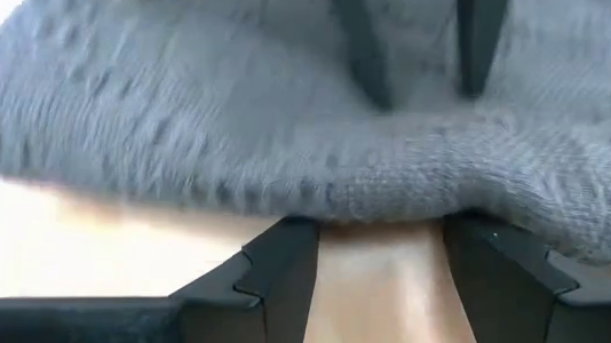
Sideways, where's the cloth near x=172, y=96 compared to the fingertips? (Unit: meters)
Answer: Left by 0.066 m.
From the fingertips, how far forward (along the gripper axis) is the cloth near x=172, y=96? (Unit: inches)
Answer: Around 0.7 in.
